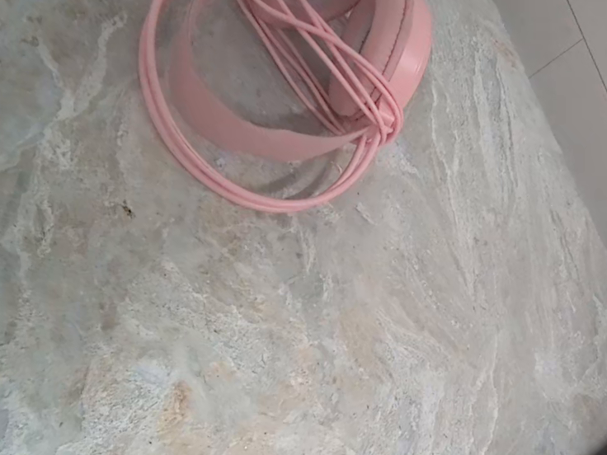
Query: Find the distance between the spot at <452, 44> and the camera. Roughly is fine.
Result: 24 inches
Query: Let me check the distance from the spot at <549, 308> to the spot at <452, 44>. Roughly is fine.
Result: 11 inches
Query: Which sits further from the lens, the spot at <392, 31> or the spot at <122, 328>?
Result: the spot at <392, 31>
